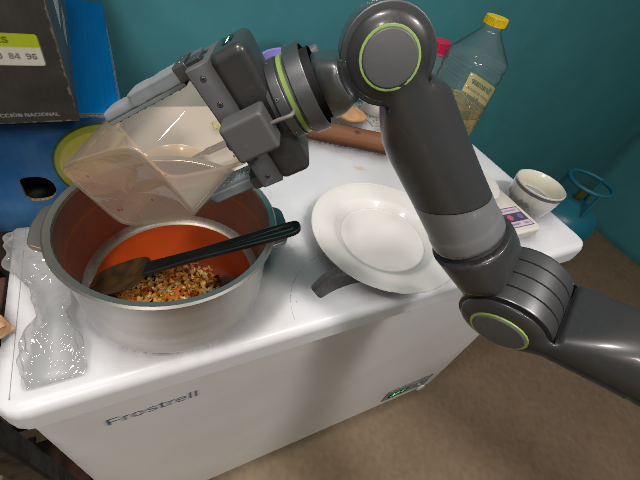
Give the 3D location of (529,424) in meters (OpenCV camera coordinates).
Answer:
(0.805, 0.709, 1.377)

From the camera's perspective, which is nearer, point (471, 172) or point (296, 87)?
point (296, 87)

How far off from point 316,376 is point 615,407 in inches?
60.27

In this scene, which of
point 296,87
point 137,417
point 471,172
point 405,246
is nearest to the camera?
point 296,87

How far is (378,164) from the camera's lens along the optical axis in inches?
32.68

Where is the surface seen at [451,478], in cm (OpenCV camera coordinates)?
(43.7, 79.2, 119.0)

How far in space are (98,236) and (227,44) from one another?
0.362m

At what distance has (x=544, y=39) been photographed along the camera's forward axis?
127.8 centimetres

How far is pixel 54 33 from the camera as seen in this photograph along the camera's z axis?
1.174 ft

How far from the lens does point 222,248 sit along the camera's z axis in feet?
1.417

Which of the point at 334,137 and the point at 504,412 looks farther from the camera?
the point at 504,412

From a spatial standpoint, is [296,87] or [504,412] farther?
[504,412]

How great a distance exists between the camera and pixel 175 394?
52.5 cm

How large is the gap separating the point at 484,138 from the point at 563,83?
38.0 cm

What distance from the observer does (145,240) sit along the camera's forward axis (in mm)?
536

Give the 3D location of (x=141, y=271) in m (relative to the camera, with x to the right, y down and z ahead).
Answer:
(-0.229, 0.040, 0.459)

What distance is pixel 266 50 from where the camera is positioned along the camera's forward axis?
875mm

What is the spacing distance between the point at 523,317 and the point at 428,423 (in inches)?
45.07

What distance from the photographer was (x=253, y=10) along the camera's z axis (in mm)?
833

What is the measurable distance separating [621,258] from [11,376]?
9.618ft

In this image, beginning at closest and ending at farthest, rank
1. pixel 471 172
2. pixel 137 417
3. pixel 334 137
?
pixel 471 172, pixel 137 417, pixel 334 137

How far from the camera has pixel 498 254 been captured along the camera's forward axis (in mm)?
332

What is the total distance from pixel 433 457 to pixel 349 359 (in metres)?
0.763
